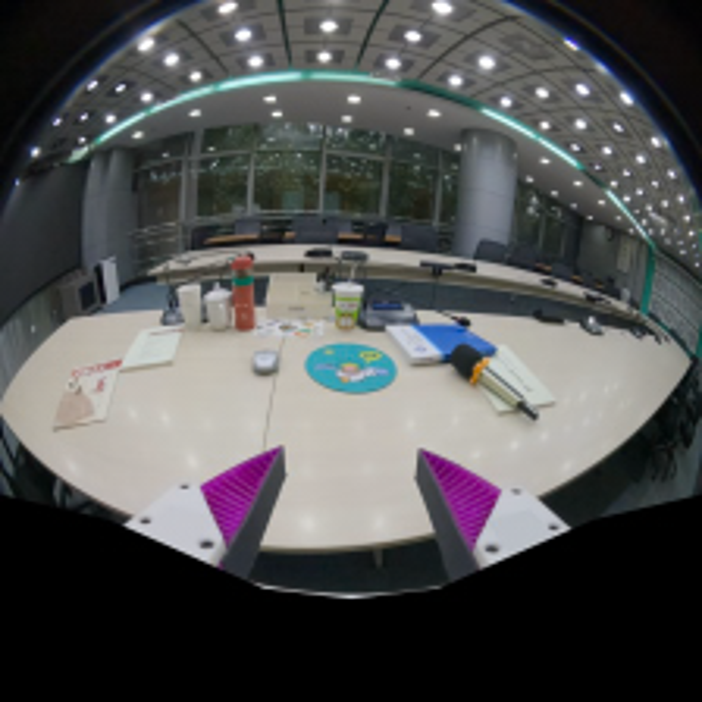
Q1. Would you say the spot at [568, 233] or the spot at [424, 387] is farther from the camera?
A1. the spot at [568, 233]

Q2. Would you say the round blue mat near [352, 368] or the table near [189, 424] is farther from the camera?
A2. the round blue mat

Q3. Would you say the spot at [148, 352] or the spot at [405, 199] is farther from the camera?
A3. the spot at [405, 199]

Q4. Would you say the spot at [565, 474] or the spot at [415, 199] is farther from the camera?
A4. the spot at [415, 199]

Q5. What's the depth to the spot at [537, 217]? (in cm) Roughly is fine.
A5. 546cm

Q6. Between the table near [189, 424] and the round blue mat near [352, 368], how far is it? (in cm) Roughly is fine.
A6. 39cm

